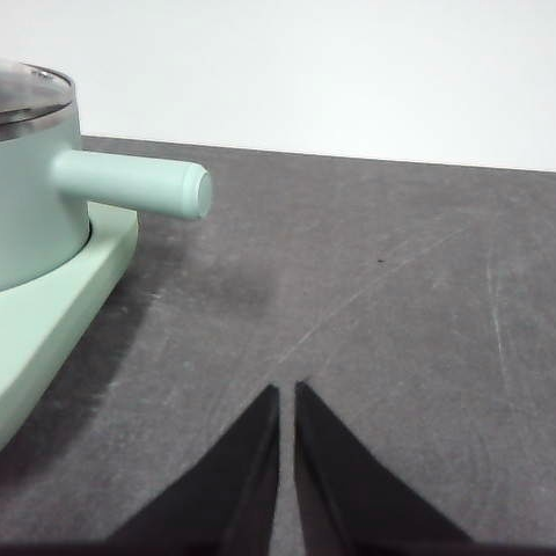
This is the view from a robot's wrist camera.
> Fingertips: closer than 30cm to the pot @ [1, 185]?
Yes
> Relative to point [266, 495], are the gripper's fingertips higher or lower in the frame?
Higher
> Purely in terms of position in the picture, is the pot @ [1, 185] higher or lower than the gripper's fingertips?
Higher
